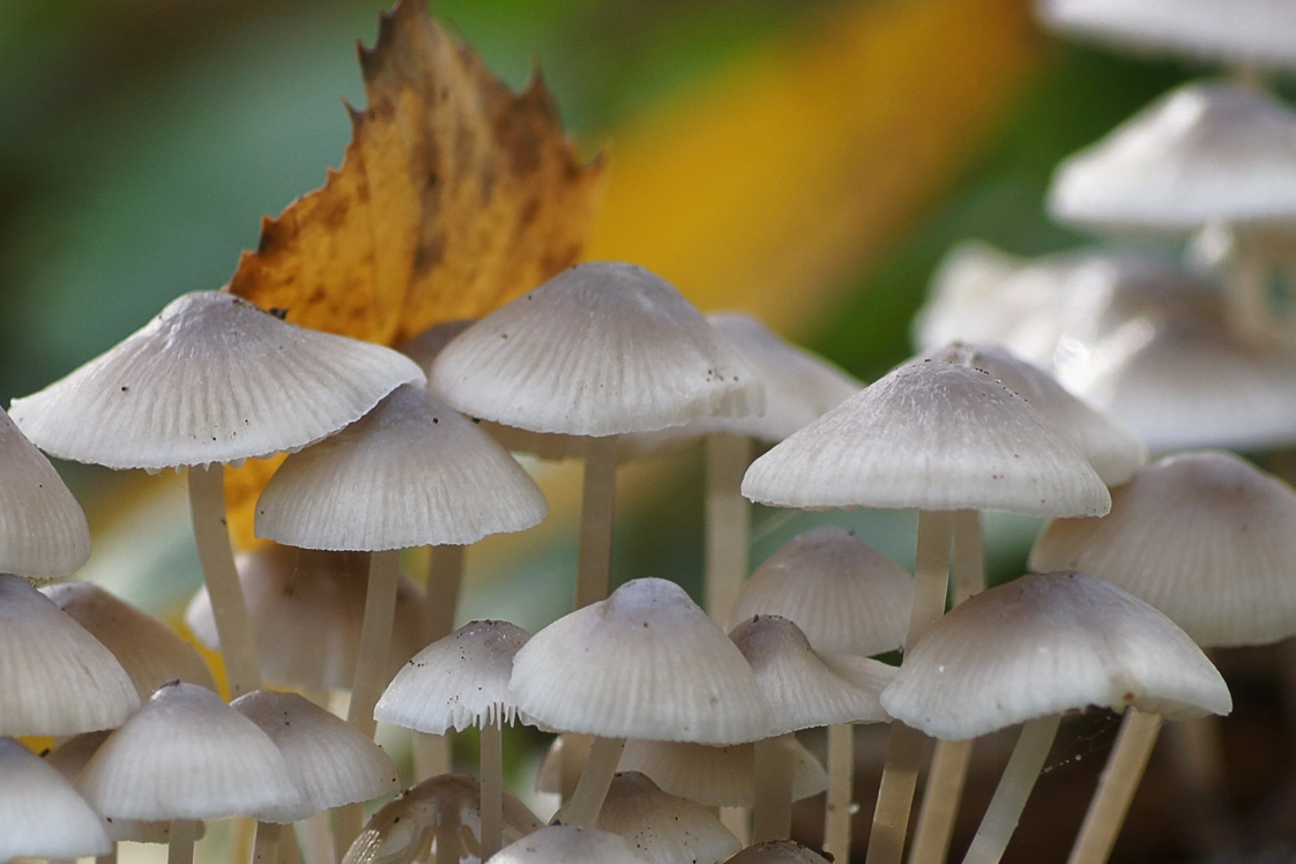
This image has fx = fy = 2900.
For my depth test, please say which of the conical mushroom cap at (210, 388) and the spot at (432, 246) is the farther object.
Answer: the spot at (432, 246)
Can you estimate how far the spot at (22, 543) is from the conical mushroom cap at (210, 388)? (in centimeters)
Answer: 1.9cm
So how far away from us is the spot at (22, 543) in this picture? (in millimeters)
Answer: 207mm
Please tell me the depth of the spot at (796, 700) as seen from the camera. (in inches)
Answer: 8.3in
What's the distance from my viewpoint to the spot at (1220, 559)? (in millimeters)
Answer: 226mm
